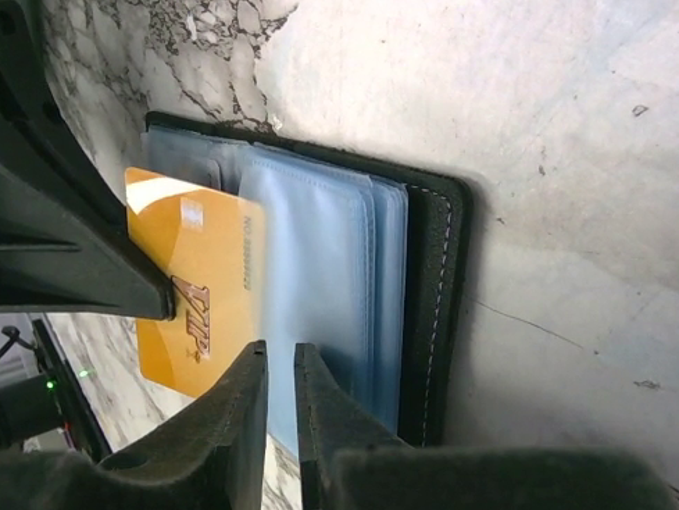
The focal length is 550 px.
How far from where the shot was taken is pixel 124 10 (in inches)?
8.71

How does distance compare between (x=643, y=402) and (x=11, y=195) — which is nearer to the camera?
(x=643, y=402)

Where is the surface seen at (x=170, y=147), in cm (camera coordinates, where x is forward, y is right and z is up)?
(20.4, -6.4, 4.0)

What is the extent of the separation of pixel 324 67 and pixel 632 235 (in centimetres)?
8.1

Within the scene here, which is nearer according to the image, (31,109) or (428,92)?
(428,92)

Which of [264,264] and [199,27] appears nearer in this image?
[264,264]

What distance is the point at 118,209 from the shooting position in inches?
7.33

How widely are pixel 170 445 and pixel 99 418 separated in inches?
18.33

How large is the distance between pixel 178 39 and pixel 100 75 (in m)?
0.092

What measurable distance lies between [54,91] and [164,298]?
0.741ft

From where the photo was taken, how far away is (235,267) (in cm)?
16.4

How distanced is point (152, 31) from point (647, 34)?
0.580ft

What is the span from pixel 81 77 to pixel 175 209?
0.164m

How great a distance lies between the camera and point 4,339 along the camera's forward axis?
2.740 feet

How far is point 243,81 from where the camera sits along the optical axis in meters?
0.165

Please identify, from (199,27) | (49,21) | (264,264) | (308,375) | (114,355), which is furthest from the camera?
(114,355)

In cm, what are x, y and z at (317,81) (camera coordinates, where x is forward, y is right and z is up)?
(14.0, -0.6, 4.4)

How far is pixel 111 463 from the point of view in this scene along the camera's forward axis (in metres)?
0.068

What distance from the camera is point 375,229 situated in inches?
4.71

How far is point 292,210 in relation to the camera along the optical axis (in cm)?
14.0

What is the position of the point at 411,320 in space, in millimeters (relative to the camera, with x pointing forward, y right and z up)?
(124, 16, -15)

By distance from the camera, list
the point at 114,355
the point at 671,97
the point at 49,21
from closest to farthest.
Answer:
the point at 671,97, the point at 49,21, the point at 114,355

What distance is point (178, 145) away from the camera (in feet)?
0.652
